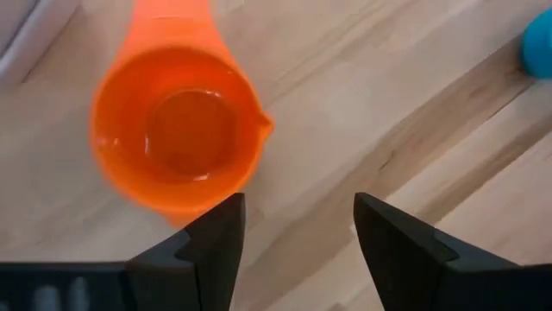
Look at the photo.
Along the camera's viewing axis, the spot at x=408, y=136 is 21.3 centimetres out.
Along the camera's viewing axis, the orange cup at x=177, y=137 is 18.5 centimetres out.
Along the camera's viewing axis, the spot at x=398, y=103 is 21.0 centimetres out.
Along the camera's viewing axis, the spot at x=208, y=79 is 17.2 centimetres out.
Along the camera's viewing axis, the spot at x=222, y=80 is 16.8 centimetres out.
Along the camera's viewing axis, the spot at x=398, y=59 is 20.8 centimetres out.
